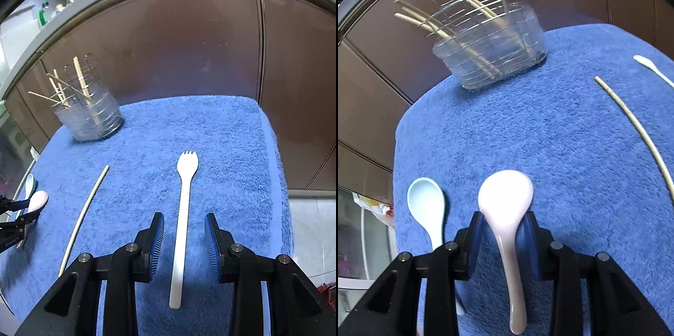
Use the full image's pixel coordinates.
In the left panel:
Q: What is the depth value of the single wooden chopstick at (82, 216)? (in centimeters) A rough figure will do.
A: The depth is 20 cm.
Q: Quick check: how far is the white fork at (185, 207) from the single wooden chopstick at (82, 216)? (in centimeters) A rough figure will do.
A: Roughly 15 cm in a straight line.
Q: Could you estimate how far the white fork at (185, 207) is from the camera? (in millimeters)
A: About 174 mm from the camera.
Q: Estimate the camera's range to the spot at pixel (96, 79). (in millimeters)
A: 237 mm.
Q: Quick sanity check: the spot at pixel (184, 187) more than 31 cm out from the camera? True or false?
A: false
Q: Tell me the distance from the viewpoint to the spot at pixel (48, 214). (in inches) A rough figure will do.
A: About 9 in.
